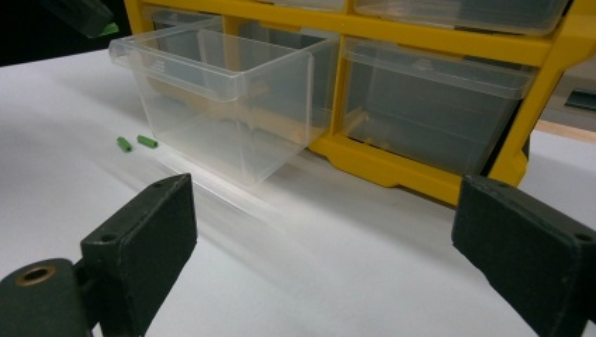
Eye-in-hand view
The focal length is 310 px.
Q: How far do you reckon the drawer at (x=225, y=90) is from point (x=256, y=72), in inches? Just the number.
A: 0.8
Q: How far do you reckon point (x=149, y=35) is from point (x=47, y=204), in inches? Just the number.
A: 5.6
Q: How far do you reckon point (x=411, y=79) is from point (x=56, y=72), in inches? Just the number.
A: 19.9
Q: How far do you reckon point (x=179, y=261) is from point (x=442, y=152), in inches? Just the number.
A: 7.8
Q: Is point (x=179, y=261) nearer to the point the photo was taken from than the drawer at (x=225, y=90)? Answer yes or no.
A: Yes.
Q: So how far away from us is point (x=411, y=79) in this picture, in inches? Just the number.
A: 8.3
